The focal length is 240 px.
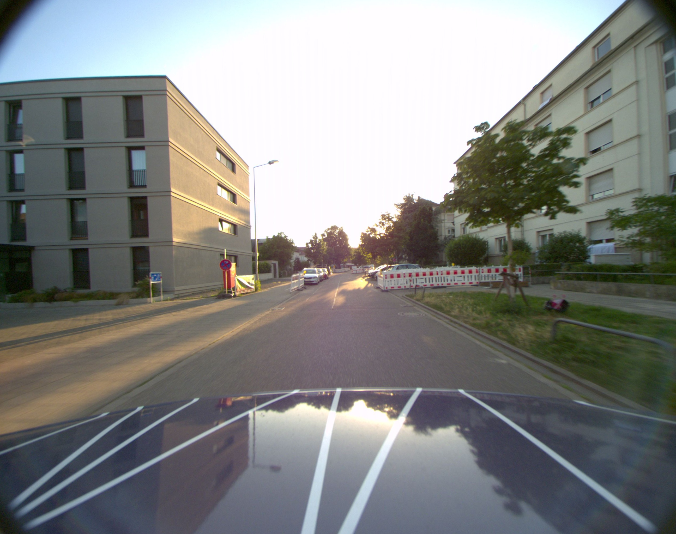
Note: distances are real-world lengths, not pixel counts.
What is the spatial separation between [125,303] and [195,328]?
7.99m

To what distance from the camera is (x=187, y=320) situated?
7935 mm

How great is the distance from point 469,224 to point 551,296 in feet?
19.9

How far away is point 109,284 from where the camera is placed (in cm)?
1374

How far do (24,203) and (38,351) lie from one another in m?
17.1

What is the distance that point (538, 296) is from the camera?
9505 millimetres

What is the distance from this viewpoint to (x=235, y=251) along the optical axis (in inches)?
847

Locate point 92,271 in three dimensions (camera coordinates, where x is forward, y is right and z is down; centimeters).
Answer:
(1370, -1427, 9)

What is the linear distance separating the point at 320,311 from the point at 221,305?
4.95 metres

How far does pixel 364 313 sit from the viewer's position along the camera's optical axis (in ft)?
26.4

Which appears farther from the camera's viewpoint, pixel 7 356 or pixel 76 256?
pixel 76 256

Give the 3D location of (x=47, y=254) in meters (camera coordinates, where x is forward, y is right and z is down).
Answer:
(13.72, -16.90, -0.87)

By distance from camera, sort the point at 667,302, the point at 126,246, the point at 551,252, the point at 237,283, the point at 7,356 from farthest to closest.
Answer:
the point at 551,252 → the point at 126,246 → the point at 237,283 → the point at 667,302 → the point at 7,356

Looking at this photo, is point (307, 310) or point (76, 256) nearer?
point (307, 310)

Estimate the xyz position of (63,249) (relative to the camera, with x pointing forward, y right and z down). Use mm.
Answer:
(13670, -15888, -1166)

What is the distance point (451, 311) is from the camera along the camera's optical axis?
24.9 feet

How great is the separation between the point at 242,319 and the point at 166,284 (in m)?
8.79

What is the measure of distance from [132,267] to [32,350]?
404 inches

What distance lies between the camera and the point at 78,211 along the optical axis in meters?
14.1

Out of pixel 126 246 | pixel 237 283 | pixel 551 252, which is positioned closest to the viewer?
pixel 237 283

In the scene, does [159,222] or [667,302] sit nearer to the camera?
[667,302]

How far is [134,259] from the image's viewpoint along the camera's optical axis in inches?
547

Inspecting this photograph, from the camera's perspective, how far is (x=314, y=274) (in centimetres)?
2122
